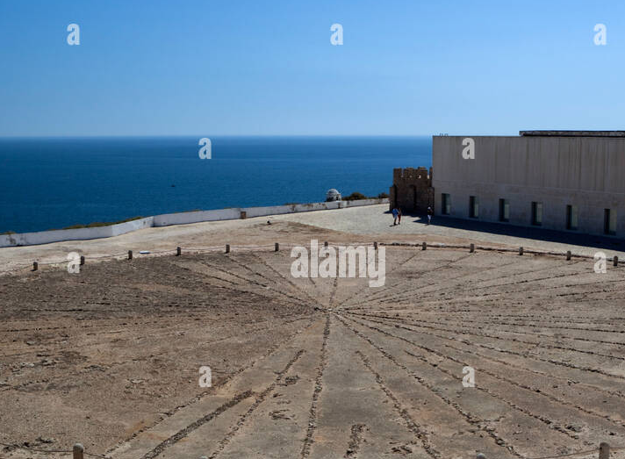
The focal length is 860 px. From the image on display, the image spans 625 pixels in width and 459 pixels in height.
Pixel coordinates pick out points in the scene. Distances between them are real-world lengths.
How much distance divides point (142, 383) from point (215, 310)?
994 centimetres

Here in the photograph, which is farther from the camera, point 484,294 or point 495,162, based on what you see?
point 495,162

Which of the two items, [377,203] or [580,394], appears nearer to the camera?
[580,394]

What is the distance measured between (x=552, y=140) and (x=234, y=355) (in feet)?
115

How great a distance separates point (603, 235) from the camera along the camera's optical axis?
54.6 metres

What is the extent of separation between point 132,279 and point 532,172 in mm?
29940

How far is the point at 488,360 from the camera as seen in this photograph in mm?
28901

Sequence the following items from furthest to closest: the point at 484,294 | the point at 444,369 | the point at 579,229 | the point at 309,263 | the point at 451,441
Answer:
the point at 579,229 → the point at 309,263 → the point at 484,294 → the point at 444,369 → the point at 451,441

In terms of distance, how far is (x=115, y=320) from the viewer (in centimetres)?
3472

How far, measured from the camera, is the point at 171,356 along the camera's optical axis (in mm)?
29730

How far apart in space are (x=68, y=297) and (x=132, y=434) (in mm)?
17749

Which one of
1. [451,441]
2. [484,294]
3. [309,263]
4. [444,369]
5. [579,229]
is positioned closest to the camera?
[451,441]

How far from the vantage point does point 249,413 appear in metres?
24.0

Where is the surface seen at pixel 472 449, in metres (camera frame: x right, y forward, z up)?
(4.00, 21.01, -5.49)

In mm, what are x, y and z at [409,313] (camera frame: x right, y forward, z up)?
(4036, 35538, -3503)

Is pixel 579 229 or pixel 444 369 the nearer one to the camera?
pixel 444 369

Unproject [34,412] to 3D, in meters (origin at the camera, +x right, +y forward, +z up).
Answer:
(-7.84, 24.18, -5.15)

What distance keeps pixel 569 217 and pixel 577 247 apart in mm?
6590

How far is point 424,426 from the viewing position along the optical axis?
2267cm

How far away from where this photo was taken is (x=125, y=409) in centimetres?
2438

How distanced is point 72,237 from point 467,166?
28806mm

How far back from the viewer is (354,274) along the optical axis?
1760 inches

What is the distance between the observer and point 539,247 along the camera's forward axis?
5113 centimetres
